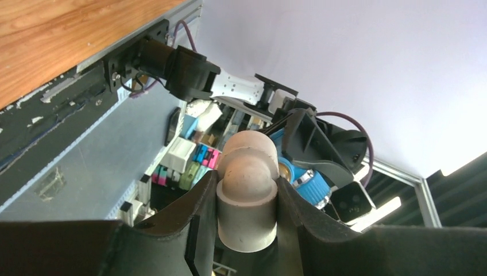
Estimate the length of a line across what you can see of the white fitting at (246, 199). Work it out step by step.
Real size ≈ 6.6 cm
Edges: (245, 252), (249, 130)
Apparent size = √((249 - 245)² + (252 - 130)²) = 122 px
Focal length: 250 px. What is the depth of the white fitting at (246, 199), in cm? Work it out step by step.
Distance from the camera = focal length × real size / apparent size = 250 × 6.6 / 122 = 13.5 cm
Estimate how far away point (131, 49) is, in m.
0.426
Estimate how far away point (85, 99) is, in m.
0.373
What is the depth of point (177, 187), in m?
4.196
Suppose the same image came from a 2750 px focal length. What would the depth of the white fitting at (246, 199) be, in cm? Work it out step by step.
Distance from the camera = focal length × real size / apparent size = 2750 × 6.6 / 122 = 148.8 cm
